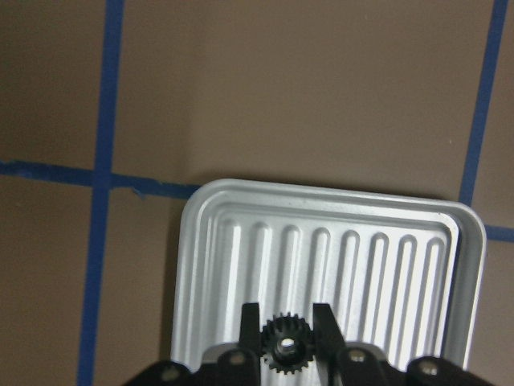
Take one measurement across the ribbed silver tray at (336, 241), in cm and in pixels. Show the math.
Actual span ~ 19.8 cm
Opposite edges: (178, 271), (477, 295)
Span in pixels = sqrt((477 - 178)**2 + (295 - 271)**2) = 300 px
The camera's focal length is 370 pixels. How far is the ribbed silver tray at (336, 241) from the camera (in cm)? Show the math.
Depth = focal length * actual span / span in pixels = 370 * 19.8 / 300 = 24.4 cm
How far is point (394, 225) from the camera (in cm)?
24.5
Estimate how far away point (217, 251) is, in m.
0.23
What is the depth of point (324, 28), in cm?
22.8
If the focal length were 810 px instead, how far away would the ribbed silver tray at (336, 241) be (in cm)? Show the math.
Depth = focal length * actual span / span in pixels = 810 * 19.8 / 300 = 53.5 cm
